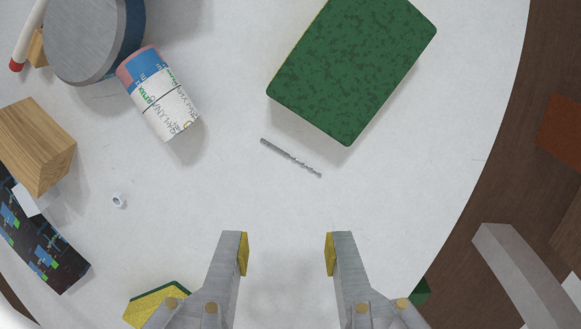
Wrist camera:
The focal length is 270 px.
distance from fingertips to the marker at <27, 34>: 272mm.
the block at <34, 146> target offset from the gripper tips: 212mm left, 33mm up, 50mm forward.
the sponge at <350, 63> left or right of hand: Right.
the block at <37, 50> L/R of the gripper: Left.
the can at <91, 38> distance from fingertips: 173mm.
the nut at <116, 197> camera distance: 210mm.
the battery at <157, 92> side-to-side offset from the fingertips: 80mm left.
